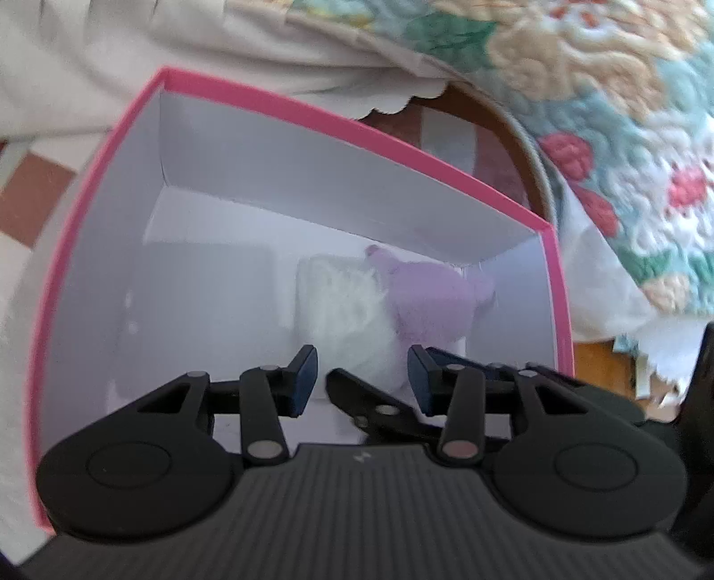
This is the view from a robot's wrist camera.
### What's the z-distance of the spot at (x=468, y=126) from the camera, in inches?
approximately 9.8 inches

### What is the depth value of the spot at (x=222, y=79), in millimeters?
approximately 128 millimeters

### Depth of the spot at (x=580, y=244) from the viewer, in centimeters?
approximately 23.4 centimeters

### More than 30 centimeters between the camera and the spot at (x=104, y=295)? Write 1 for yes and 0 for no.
0

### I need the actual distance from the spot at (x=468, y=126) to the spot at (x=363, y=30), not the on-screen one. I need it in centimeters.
approximately 11.9 centimeters

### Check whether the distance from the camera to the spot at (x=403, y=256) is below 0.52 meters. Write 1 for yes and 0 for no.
1

